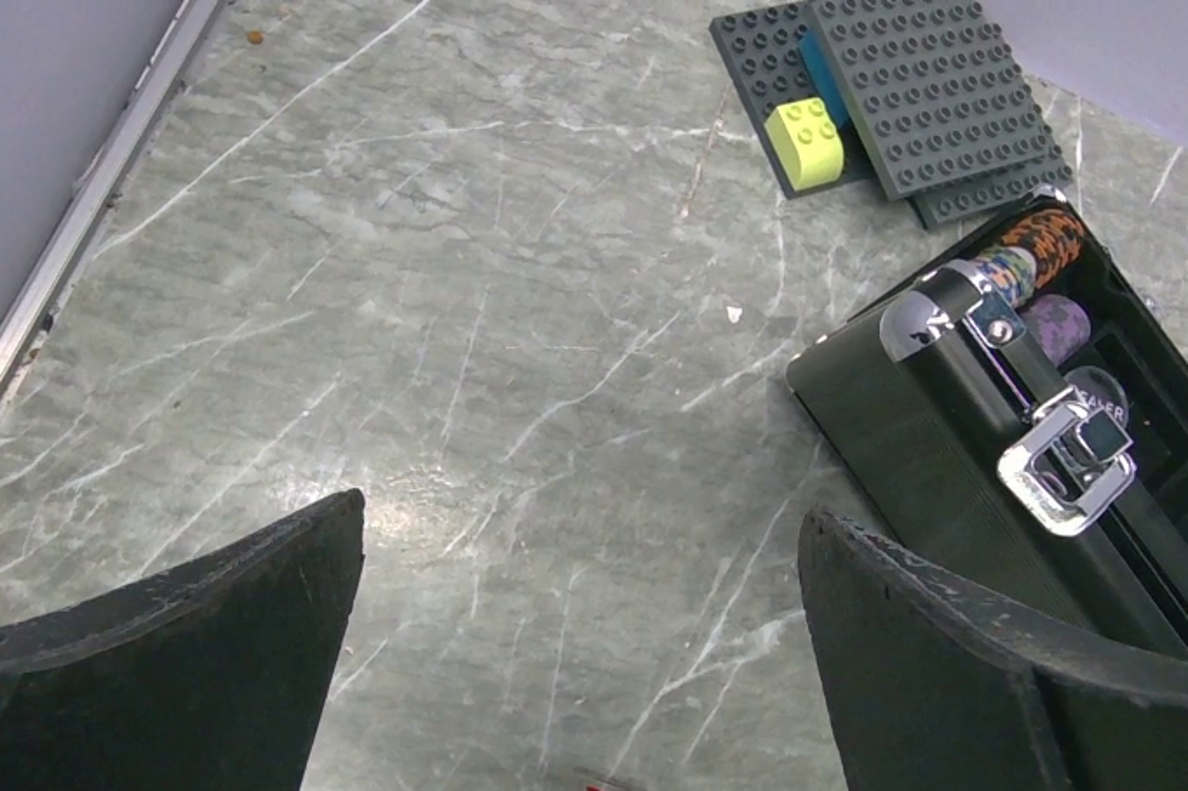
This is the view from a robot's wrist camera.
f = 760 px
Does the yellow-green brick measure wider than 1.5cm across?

Yes.

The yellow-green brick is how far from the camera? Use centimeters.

45.0cm.

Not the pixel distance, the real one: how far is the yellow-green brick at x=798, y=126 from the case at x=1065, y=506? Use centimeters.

33.1cm.

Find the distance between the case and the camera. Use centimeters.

18.5cm.

